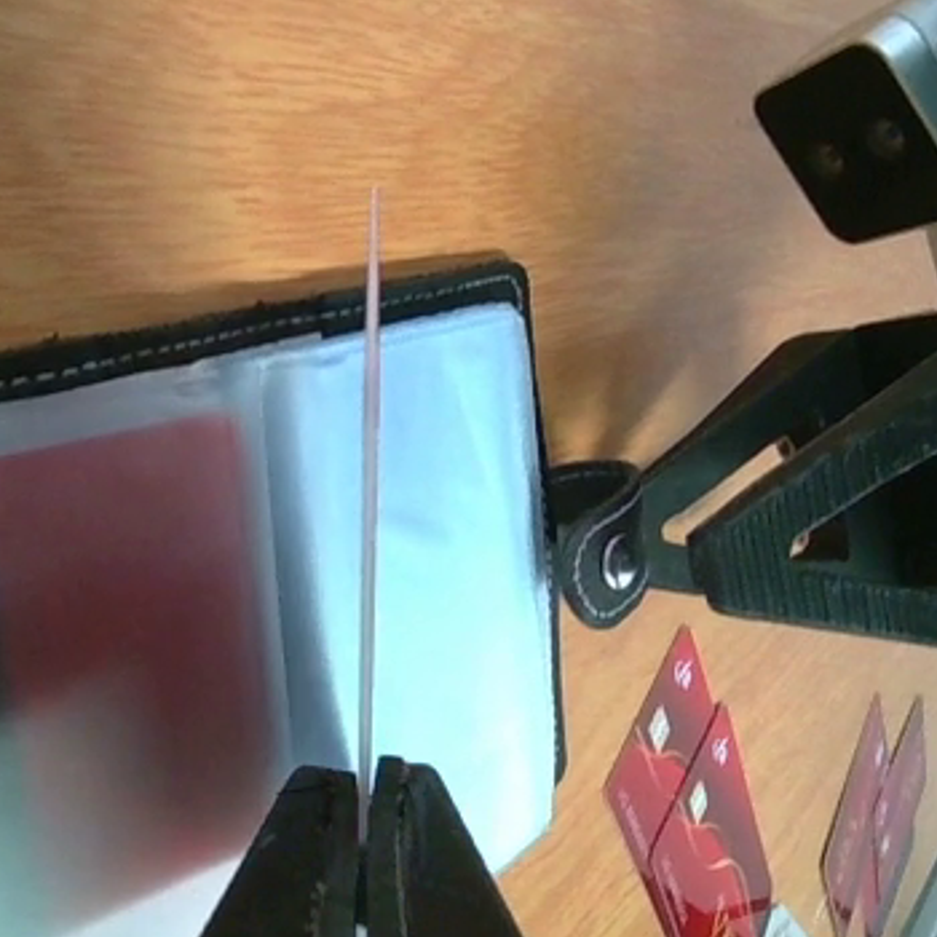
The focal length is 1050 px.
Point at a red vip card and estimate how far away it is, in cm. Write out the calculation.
Pixel: (849, 860)
Edges: (836, 935), (871, 702)
Span in the image = sqrt((871 - 836)^2 + (935 - 702)^2) = 236 px
Physical span ≈ 9.0 cm
Distance = focal length * physical span / span in the image = 1050 * 9.0 / 236 = 40.0 cm
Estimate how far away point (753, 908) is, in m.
0.32
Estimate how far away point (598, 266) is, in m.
0.22
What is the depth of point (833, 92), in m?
0.21
